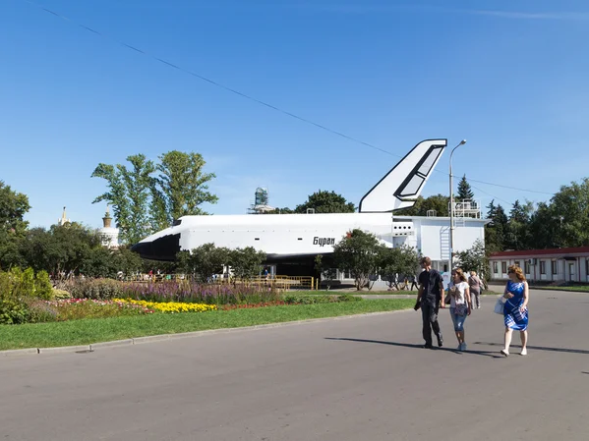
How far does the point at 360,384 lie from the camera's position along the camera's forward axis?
7321 mm

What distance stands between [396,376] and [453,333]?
607 centimetres

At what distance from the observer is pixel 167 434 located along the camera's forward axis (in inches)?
199

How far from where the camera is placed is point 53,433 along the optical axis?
5.08m

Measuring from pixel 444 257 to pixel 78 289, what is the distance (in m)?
31.3

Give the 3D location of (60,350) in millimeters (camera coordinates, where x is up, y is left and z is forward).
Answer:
(-2667, 4806, 10472)

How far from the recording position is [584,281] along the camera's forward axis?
47806 millimetres

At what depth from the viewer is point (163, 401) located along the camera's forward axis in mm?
6381

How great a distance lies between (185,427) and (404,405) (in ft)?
8.63

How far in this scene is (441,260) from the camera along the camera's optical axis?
44.5 m

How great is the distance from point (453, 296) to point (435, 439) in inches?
241

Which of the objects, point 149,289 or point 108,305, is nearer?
point 108,305

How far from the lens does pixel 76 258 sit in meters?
37.3

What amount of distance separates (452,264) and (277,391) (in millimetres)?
31286

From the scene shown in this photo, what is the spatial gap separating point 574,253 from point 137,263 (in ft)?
130

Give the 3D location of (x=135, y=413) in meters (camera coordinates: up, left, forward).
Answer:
(-2.21, 1.82, 5.83)

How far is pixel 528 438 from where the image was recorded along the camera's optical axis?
196 inches

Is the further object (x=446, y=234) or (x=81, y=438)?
(x=446, y=234)

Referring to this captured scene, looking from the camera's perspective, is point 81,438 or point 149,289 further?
point 149,289

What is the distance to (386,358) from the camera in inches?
373

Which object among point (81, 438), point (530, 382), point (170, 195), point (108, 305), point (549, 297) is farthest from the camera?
point (170, 195)

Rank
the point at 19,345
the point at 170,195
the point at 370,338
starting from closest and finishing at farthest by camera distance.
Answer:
the point at 19,345, the point at 370,338, the point at 170,195

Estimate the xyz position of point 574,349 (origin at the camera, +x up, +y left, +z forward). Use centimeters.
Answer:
(-266, -578, 1053)
